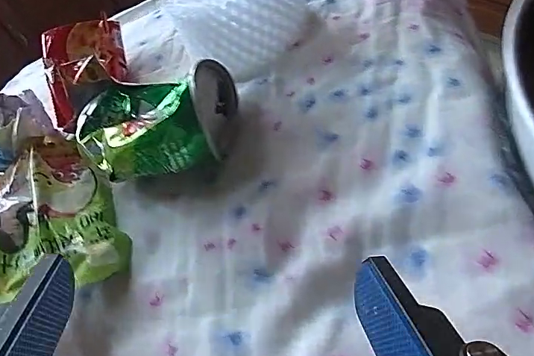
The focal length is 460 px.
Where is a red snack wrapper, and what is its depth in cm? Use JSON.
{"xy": [82, 45], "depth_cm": 35.2}
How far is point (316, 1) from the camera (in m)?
0.29
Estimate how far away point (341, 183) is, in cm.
19.0
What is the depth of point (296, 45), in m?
0.27
